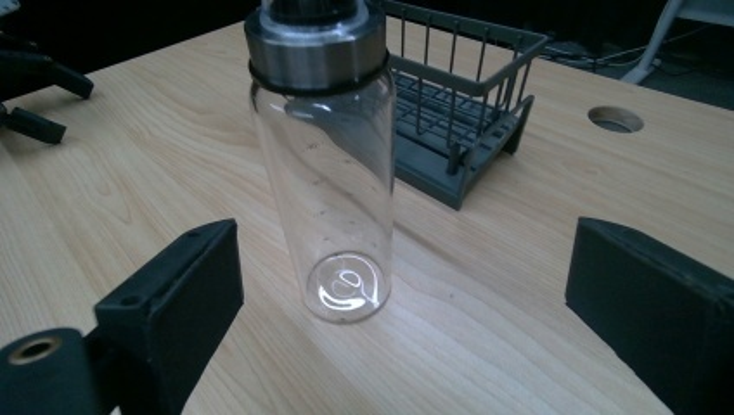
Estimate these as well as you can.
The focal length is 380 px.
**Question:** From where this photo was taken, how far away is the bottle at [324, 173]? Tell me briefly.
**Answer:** Depth: 14.7 centimetres.

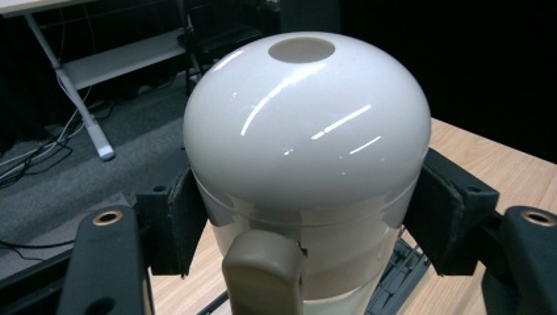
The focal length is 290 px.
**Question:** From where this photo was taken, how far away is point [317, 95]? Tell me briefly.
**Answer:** Depth: 6.2 centimetres.

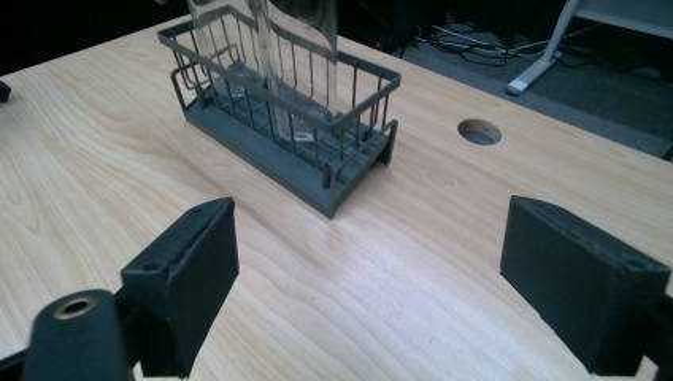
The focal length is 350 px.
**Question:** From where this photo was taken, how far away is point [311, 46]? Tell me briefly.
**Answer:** Depth: 25.5 centimetres.

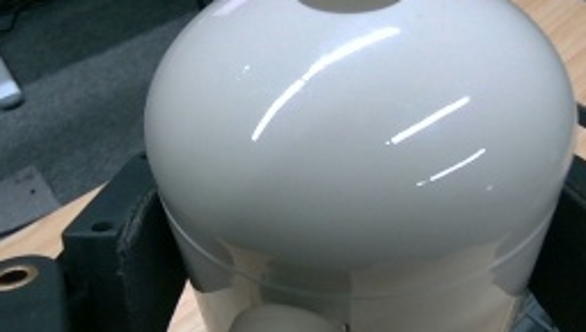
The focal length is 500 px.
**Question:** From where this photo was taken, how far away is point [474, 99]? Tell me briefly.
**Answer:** Depth: 6.1 centimetres.

